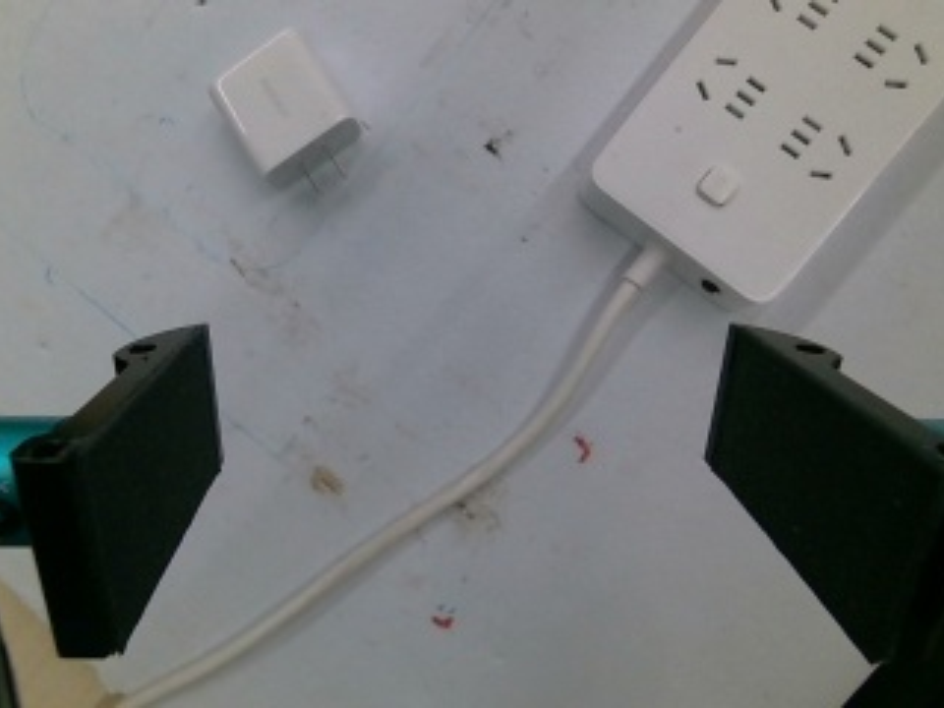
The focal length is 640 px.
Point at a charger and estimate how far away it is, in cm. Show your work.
Position in the image: (284, 104)
Edge pixels: (248, 56), (320, 164)
Apparent size = sqrt((320 - 248)^2 + (164 - 56)^2) = 130 px
Physical size: about 5.3 cm
Distance from the camera = focal length * physical size / apparent size = 640 * 5.3 / 130 = 26.1 cm
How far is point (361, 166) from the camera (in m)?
0.288
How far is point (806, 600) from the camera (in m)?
0.261
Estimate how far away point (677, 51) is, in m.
0.274
